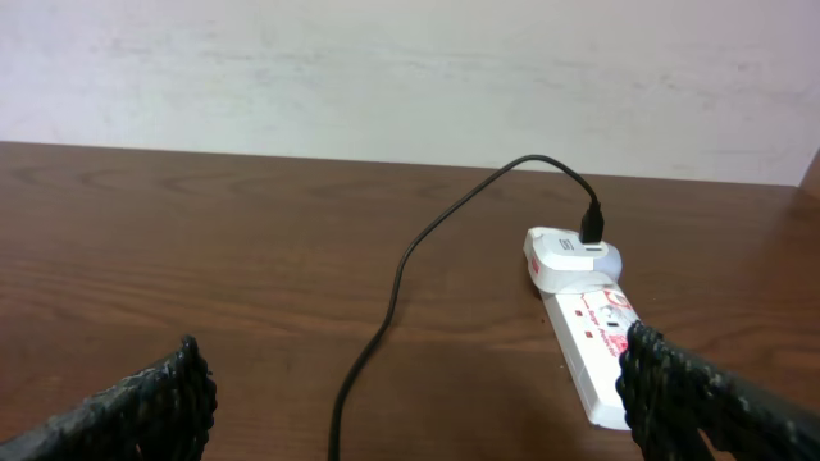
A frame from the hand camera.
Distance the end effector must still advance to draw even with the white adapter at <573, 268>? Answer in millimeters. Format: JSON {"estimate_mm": 217}
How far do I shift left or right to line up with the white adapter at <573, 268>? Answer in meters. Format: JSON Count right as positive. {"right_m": 0.132}
